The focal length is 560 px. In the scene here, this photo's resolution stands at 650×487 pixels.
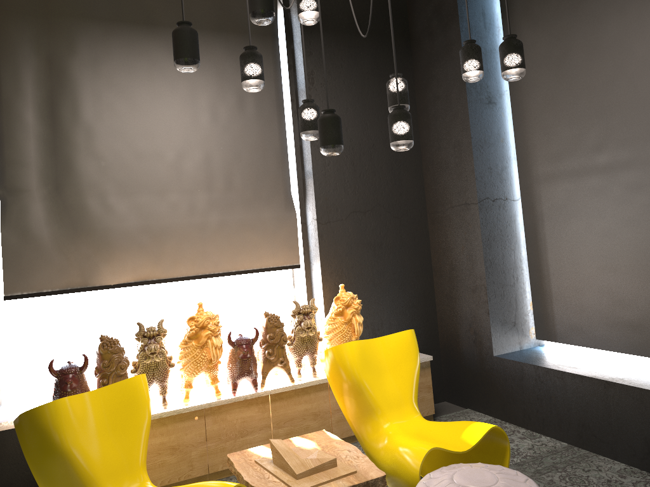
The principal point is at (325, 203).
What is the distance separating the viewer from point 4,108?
3.88 m

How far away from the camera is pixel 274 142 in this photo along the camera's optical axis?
15.5 ft

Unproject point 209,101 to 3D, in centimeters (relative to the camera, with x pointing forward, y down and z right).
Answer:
(452, -82, -93)

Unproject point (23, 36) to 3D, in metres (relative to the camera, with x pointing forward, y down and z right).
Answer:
(3.97, -1.18, -2.13)

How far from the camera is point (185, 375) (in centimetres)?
366

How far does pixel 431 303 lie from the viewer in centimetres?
502

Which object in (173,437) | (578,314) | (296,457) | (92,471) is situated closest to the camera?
(92,471)

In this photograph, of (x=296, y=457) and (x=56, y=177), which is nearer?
(x=296, y=457)

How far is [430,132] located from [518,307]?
1.65m

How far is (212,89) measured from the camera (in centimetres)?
455

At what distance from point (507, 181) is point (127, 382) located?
3.25 metres

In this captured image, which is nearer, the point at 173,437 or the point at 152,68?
the point at 173,437

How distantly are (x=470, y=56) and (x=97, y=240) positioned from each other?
2823 millimetres

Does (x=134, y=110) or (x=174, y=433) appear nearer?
(x=174, y=433)

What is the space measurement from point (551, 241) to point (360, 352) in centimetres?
191

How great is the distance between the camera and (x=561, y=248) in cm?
429

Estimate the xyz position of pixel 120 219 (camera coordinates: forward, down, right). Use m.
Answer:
(4.13, 0.12, -1.50)

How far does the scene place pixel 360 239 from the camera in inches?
187

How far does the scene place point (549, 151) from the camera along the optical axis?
4348 millimetres

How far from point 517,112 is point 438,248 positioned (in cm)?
133

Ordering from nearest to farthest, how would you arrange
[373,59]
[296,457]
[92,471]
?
[92,471] → [296,457] → [373,59]

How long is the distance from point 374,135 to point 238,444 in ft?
8.83

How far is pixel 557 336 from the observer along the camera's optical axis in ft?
14.3
